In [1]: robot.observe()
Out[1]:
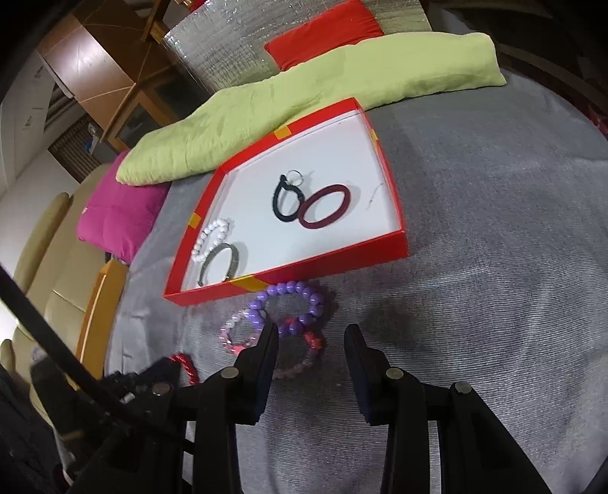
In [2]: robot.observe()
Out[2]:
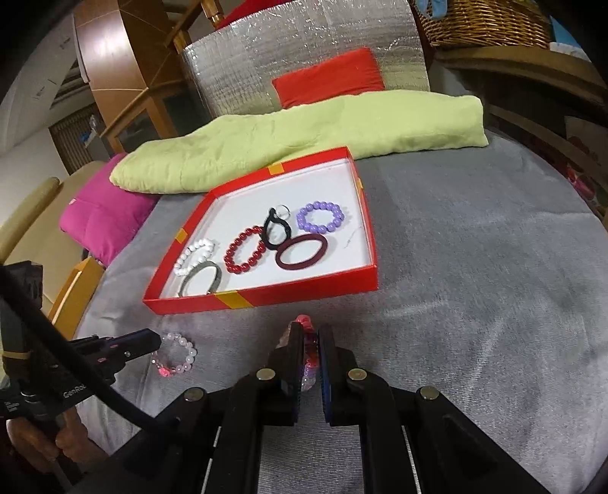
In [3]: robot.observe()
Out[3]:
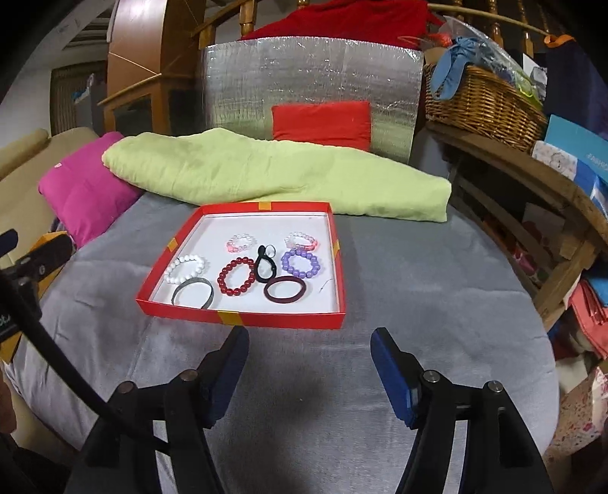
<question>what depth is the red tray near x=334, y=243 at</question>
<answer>14.0 inches</answer>
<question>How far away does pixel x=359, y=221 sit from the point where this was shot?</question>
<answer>18.3 inches</answer>
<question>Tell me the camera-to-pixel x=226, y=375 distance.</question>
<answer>3.2 inches</answer>
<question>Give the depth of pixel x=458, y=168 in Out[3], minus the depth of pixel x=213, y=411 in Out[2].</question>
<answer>31.1 inches</answer>
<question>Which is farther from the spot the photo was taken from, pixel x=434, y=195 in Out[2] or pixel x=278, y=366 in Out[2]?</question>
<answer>pixel x=434, y=195 in Out[2]</answer>
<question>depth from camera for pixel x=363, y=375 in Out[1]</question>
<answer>3.2 inches</answer>
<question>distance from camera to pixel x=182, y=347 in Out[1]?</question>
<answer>8.8 inches</answer>
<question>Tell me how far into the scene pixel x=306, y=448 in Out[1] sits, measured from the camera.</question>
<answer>4.7 inches</answer>
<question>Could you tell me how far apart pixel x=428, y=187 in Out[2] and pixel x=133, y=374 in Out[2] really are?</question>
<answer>17.1 inches</answer>
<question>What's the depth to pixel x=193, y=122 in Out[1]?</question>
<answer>18.2 inches</answer>
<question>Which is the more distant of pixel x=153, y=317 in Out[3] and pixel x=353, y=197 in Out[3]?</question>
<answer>pixel x=353, y=197 in Out[3]</answer>
